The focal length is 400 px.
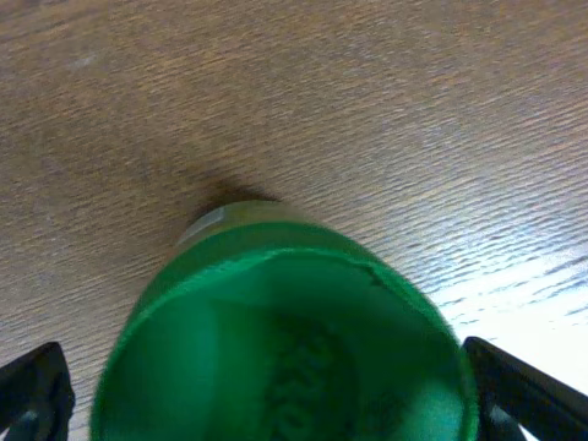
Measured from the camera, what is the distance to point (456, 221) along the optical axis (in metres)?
0.157

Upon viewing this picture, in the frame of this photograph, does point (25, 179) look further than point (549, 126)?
No

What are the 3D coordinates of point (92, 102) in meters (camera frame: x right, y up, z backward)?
(-0.070, 0.041, -0.132)

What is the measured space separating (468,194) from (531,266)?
41mm

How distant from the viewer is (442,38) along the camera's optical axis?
0.486ft

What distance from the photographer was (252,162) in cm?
14.3

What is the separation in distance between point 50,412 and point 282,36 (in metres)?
0.131

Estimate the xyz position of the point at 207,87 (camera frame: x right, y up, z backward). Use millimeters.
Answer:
(-30, 46, -137)

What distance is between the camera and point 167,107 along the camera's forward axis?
13.6cm

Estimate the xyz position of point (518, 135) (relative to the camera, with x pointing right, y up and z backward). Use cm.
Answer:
(8.5, 3.2, -15.7)

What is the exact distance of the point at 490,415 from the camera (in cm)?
8.5

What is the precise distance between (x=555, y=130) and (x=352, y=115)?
0.081 metres

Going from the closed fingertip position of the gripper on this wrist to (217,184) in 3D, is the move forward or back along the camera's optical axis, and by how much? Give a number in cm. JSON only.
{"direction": "forward", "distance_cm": 4.7}

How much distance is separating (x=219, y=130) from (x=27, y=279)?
0.287 ft

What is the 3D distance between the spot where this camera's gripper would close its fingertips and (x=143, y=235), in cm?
7.1

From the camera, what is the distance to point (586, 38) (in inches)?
6.17

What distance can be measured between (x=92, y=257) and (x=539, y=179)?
172 millimetres

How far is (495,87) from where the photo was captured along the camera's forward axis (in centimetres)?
15.3

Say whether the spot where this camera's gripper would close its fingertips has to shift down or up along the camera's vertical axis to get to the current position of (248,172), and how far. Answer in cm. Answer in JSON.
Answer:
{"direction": "up", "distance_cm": 5.1}

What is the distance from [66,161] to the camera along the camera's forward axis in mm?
133

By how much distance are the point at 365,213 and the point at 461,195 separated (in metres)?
0.038

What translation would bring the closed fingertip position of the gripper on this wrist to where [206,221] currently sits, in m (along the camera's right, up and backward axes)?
(-0.020, 0.034, -0.030)

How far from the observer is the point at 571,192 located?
16.4cm

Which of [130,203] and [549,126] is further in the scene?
[549,126]
